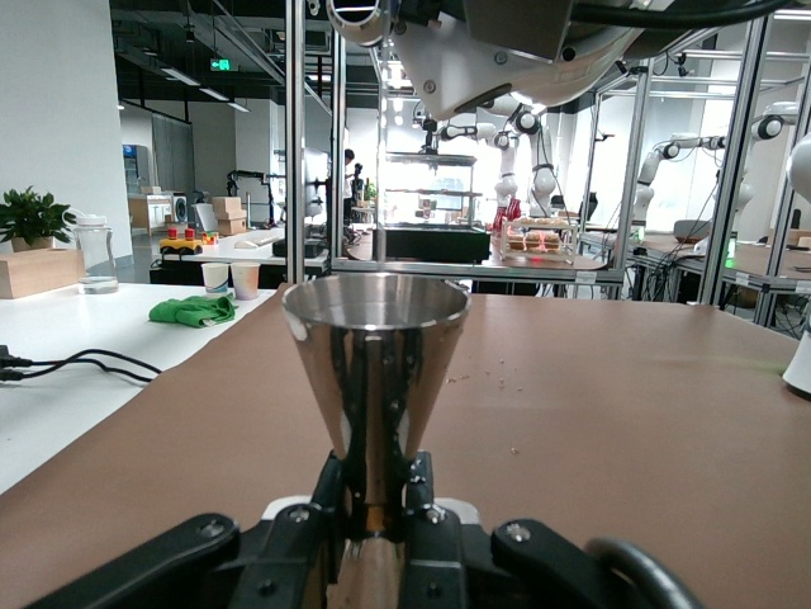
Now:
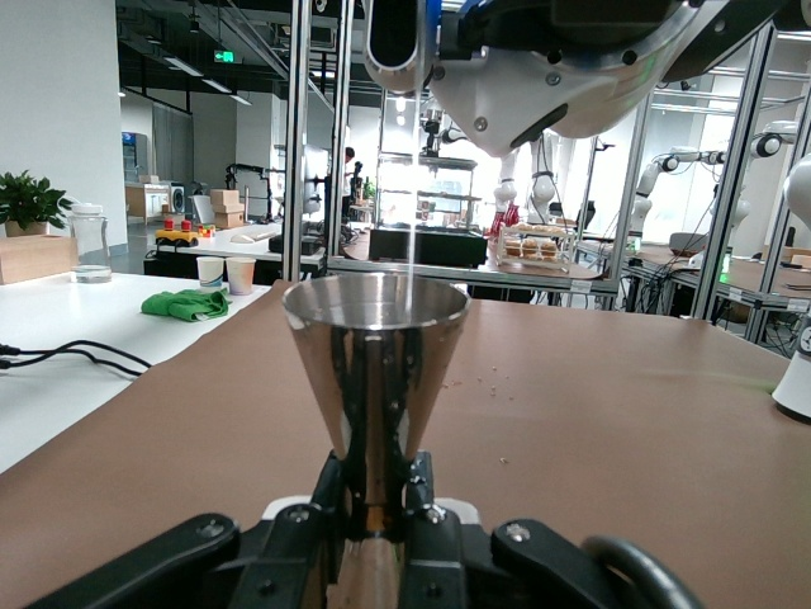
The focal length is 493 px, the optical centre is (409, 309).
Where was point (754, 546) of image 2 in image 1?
[769, 525]
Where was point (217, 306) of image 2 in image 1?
[223, 311]
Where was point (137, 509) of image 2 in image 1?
[153, 511]
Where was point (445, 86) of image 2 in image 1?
moved
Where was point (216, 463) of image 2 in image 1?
[229, 464]
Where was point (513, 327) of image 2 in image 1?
[520, 320]
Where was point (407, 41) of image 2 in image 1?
moved
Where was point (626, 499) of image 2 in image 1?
[639, 484]
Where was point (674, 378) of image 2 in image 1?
[683, 364]
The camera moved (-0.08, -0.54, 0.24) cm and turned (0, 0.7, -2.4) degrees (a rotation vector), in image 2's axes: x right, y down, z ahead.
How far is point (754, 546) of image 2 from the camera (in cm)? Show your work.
In image 1: (769, 525)
Lens distortion: small
Without the rotation = (769, 525) rotated by (0, -0.7, 2.4) degrees = (751, 538)
Parallax in y = 538 − 546 = -8 px, too small to triangulate
Depth by eye ≈ 43.2 cm
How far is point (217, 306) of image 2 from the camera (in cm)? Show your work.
In image 1: (223, 311)
Lens distortion: small
Without the rotation = (223, 311) rotated by (0, -0.7, 2.4) degrees = (216, 303)
Parallax in y = 303 − 306 = -3 px, too small to triangulate
Depth by eye ≈ 106.0 cm
